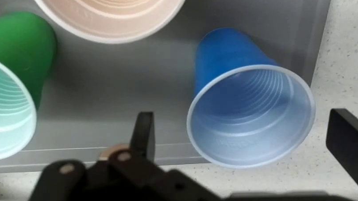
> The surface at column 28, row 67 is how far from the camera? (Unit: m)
0.225 meters.
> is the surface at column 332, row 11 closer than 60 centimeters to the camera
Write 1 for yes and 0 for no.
1
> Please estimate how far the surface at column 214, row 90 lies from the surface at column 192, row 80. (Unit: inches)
My estimate is 1.8 inches.
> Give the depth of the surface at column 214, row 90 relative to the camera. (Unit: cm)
It's 31.1 centimeters away.
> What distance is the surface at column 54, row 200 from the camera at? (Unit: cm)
9.3 centimeters or so.
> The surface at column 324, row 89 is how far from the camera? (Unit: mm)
368 millimeters, roughly.
